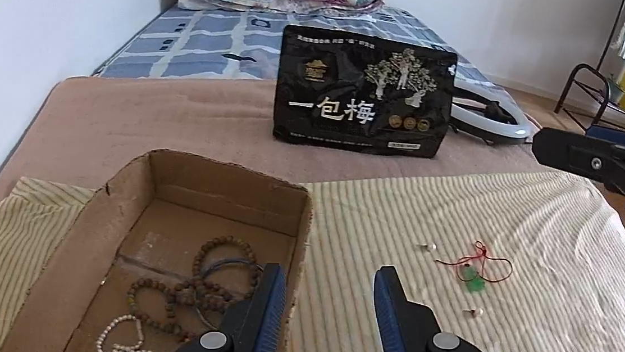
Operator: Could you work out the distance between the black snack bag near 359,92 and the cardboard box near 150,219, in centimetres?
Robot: 29.1 centimetres
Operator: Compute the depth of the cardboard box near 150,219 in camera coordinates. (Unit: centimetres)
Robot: 30.0 centimetres
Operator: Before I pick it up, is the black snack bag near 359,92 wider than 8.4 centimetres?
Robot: yep
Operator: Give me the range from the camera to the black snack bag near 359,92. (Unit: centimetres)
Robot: 43.3 centimetres
